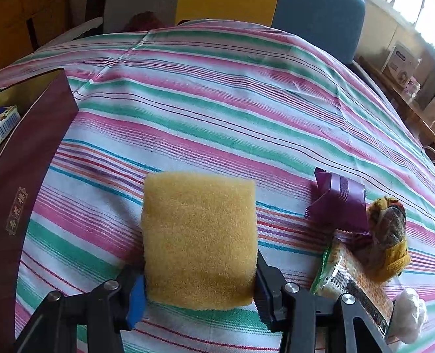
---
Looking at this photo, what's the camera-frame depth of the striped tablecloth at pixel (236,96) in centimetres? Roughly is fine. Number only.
22
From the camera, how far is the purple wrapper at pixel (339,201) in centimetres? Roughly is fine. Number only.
13
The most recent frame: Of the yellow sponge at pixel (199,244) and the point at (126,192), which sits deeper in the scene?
point at (126,192)
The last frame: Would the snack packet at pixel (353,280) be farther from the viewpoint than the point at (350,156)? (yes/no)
No.
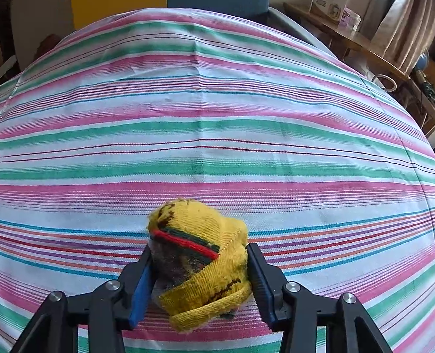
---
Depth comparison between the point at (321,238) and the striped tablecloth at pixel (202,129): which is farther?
striped tablecloth at pixel (202,129)
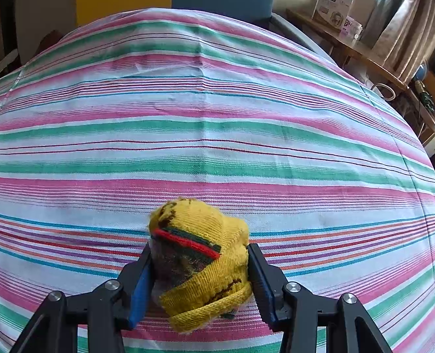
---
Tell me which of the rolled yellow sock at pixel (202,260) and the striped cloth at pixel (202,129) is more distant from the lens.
striped cloth
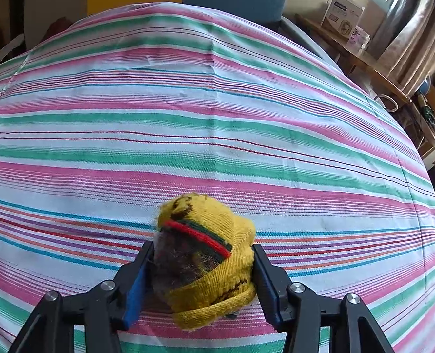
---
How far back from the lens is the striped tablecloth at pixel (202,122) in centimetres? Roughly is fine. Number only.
18
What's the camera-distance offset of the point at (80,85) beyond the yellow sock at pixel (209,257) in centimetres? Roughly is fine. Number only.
9
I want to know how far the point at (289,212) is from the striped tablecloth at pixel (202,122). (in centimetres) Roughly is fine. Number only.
11
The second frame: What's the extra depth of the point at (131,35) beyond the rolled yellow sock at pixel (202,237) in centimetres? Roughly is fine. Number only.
12
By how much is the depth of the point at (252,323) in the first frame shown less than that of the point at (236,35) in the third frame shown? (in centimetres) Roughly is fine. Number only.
16
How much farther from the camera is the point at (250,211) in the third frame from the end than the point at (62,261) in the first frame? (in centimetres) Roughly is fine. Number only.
5
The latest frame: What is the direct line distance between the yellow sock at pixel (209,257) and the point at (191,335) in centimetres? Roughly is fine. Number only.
6
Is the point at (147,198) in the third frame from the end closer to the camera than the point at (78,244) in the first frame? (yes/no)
No.
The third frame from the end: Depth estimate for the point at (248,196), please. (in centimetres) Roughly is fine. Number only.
15
